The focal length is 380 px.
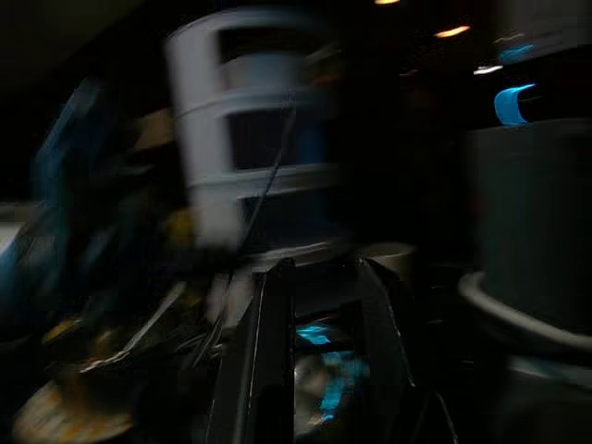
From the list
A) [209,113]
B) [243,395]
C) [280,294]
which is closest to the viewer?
[243,395]

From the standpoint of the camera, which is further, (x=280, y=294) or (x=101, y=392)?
(x=101, y=392)

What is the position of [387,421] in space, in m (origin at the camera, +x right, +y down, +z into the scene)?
(0.017, 0.039, 0.070)

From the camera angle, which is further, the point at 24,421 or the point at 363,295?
the point at 24,421

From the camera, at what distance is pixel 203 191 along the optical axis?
52.0cm

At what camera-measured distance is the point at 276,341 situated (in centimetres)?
7.5

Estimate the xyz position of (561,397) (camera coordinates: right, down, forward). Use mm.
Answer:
(254, 176, 358)

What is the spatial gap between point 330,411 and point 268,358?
8.15 inches

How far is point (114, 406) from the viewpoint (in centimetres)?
35.6

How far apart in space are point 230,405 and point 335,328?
0.281m

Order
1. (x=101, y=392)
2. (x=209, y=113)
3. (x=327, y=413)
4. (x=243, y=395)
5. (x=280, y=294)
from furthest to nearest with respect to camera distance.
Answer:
(x=209, y=113) → (x=101, y=392) → (x=327, y=413) → (x=280, y=294) → (x=243, y=395)

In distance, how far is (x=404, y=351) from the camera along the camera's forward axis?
73 millimetres

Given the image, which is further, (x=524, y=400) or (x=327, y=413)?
(x=524, y=400)

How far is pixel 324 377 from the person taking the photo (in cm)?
27.9

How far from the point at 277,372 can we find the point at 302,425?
0.202m

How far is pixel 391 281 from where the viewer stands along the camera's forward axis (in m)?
0.093

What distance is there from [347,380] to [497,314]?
0.714ft

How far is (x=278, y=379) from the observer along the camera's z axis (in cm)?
6.9

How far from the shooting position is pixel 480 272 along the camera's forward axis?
445mm

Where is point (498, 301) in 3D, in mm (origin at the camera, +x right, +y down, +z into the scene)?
(220, 94, 407)

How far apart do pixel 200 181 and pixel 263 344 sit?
1.550ft

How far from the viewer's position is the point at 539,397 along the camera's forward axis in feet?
1.188

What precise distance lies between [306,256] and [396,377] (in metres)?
0.418
